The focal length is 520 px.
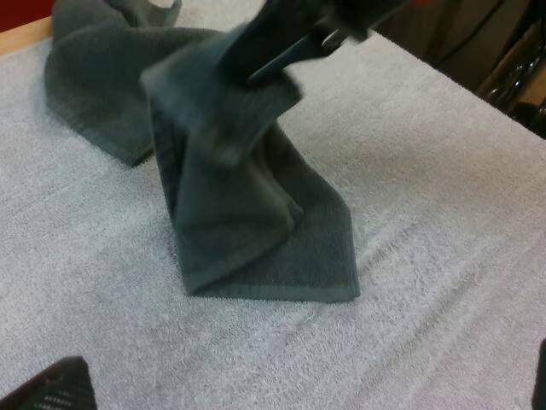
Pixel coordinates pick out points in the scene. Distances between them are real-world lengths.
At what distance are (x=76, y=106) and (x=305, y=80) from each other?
25.6cm

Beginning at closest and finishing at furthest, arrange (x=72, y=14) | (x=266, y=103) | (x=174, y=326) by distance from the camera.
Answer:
1. (x=266, y=103)
2. (x=174, y=326)
3. (x=72, y=14)

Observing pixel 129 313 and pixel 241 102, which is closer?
pixel 241 102

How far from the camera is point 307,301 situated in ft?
1.467

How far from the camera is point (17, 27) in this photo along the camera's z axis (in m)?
0.568

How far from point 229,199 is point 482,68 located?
3.784 feet

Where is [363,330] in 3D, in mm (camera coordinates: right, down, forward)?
(68, 99, 441)

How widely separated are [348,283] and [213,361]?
0.444 ft

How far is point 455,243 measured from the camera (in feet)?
1.672

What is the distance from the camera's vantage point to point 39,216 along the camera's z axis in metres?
0.454

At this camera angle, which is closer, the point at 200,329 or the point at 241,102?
the point at 241,102

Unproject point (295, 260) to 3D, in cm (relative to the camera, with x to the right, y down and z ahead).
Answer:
(1.0, 4.1, 46.5)

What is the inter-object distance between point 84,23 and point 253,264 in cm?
30.1

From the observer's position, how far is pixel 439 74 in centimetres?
66.5

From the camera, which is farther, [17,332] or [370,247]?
[370,247]

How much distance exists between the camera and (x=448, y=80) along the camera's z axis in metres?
0.661

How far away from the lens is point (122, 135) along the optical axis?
519 millimetres

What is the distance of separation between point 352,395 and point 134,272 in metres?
0.204

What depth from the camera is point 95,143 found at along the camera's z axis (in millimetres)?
510

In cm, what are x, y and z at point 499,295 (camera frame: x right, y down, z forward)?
(19.9, 7.5, 48.4)

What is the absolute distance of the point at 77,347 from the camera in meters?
0.394

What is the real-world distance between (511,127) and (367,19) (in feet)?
1.294

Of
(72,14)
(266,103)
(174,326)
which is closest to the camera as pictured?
(266,103)
